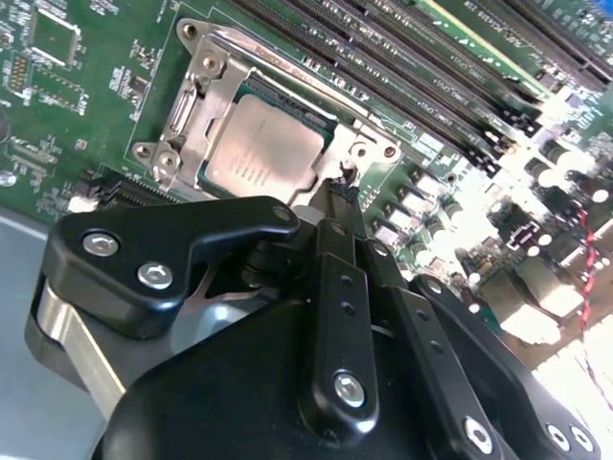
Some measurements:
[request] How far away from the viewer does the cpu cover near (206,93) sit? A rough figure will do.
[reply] roughly 0.15 m
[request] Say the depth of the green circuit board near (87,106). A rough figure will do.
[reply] roughly 0.16 m
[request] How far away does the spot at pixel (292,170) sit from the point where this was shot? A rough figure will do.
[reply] roughly 0.16 m
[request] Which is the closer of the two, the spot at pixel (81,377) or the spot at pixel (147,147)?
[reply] the spot at pixel (81,377)
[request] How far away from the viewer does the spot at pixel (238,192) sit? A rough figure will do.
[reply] roughly 0.17 m
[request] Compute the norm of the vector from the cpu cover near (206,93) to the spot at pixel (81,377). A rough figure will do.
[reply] roughly 0.11 m
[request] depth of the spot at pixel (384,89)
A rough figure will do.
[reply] roughly 0.15 m
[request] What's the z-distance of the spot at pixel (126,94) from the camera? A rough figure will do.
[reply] roughly 0.16 m
